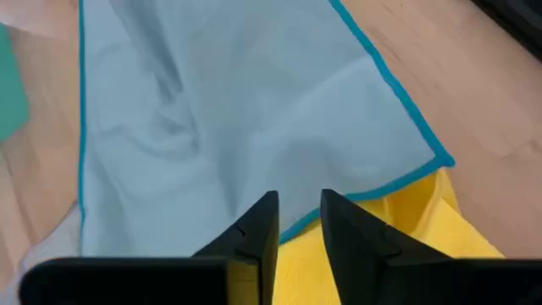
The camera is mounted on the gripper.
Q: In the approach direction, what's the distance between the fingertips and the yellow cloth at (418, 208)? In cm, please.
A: 5.8
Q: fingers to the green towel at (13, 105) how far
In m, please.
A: 0.436
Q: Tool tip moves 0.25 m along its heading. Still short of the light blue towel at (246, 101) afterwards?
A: no
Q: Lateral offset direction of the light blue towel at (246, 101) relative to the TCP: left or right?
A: left
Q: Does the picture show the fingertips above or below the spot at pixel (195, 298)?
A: above
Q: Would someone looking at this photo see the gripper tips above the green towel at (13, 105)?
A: no
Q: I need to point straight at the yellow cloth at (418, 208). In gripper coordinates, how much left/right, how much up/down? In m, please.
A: right: 0.085; down: 0.040
